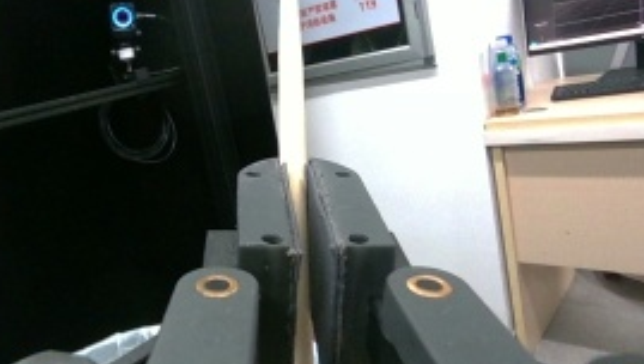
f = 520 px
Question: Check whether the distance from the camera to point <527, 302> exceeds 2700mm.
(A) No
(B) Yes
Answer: A

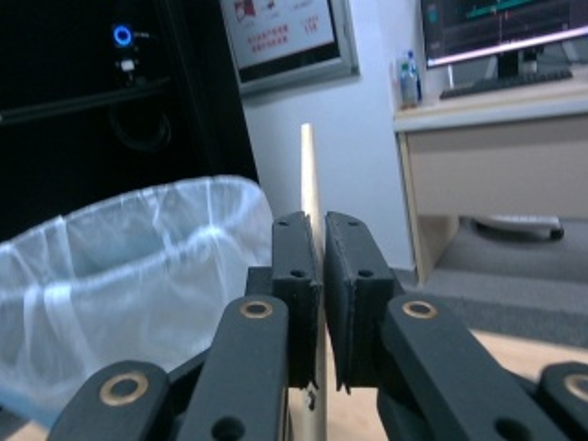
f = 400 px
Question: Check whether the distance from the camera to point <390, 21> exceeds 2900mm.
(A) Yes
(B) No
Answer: B

